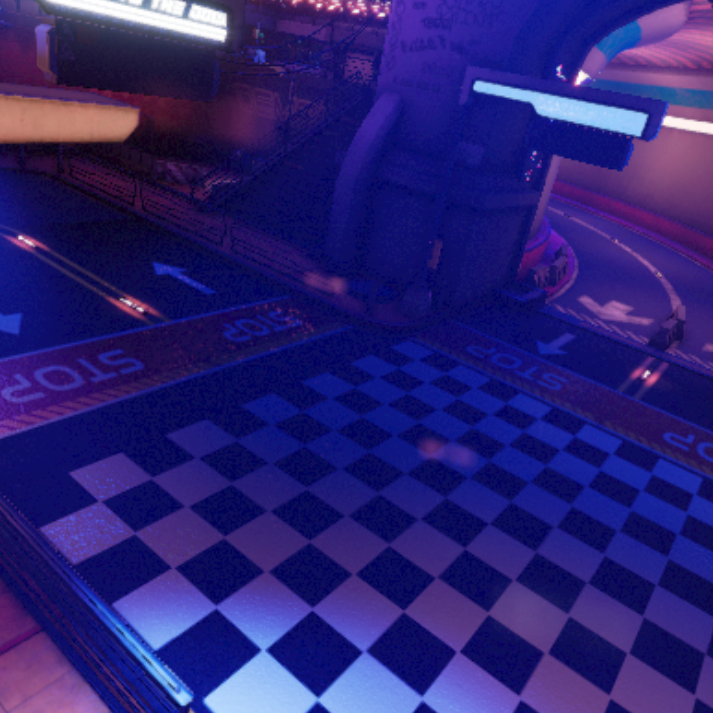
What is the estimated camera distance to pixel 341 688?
7.15 m

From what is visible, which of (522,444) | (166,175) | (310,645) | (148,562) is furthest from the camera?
(166,175)

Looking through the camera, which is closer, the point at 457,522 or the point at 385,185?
the point at 457,522

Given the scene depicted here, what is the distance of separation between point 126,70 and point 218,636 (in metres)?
7.69

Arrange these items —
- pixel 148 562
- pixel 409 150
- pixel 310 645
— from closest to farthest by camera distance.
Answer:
1. pixel 310 645
2. pixel 148 562
3. pixel 409 150

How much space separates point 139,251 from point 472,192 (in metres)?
11.1

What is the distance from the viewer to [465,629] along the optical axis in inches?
324

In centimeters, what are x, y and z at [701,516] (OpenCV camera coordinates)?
(700, 325, 1171)

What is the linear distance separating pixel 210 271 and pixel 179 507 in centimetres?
1147

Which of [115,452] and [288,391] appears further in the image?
[288,391]

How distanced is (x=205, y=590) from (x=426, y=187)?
14.6m

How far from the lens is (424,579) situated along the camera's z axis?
8.94m

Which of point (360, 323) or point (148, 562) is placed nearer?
point (148, 562)

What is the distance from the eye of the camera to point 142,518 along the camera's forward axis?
9.11 meters

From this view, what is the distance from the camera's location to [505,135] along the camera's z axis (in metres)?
18.9

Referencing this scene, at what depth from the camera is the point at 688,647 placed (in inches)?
338

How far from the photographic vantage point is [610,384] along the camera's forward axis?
55.9 feet

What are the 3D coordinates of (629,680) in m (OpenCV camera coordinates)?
(3.72, 4.42, 7.90)

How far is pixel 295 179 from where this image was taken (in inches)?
1050

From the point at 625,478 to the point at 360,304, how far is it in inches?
370

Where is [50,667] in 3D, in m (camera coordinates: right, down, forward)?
(-3.35, 3.42, 6.61)

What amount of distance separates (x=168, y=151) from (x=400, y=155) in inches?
835

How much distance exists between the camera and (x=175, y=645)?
287 inches
